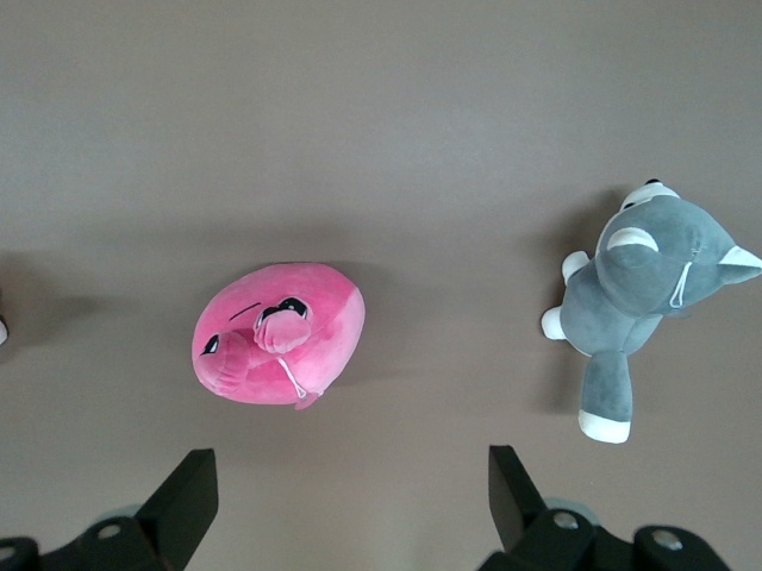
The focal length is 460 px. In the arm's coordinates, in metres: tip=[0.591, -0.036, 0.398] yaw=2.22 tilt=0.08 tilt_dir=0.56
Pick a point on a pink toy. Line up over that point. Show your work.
Pink toy: at (282, 333)
Spot straight below the gripper: (374, 270)
Offset right in the picture ≈ -0.071 m
Offset up in the picture ≈ -0.019 m
Picture right, in the arm's axes = (cos(yaw), sin(yaw)) = (cos(2.22), sin(2.22)) = (-0.605, 0.797)
Picture up, in the arm's axes = (-sin(yaw), cos(yaw)) = (-0.797, -0.605)
Move = offset right × picture right + offset up × picture up = -0.071 × (-0.605, 0.797) + (-0.019) × (-0.797, -0.605) = (0.058, -0.045) m
Target = tip + move = (0.591, -0.036) + (0.058, -0.045) = (0.649, -0.081) m
Length of the move = √(0.058² + (-0.045)²) = 0.073 m
Lined up already (within 0.02 m)? 0.073 ≥ 0.02, so no
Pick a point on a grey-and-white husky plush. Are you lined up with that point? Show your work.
Grey-and-white husky plush: at (643, 286)
Spot straight below the gripper: (374, 270)
Offset right in the picture ≈ 0.250 m
Offset up in the picture ≈ 0.007 m (as if seen from straight overhead; perspective puts the point's pixel below the landing spot)
Picture right, in the arm's axes = (cos(yaw), sin(yaw)) = (cos(2.22), sin(2.22)) = (-0.605, 0.797)
Picture up, in the arm's axes = (-sin(yaw), cos(yaw)) = (-0.797, -0.605)
Move = offset right × picture right + offset up × picture up = 0.250 × (-0.605, 0.797) + 0.007 × (-0.797, -0.605) = (-0.157, 0.195) m
Target = tip + move = (0.591, -0.036) + (-0.157, 0.195) = (0.434, 0.159) m
Length of the move = √((-0.157)² + 0.195²) = 0.250 m
Lined up (within 0.02 m)? 0.250 ≥ 0.02, so no
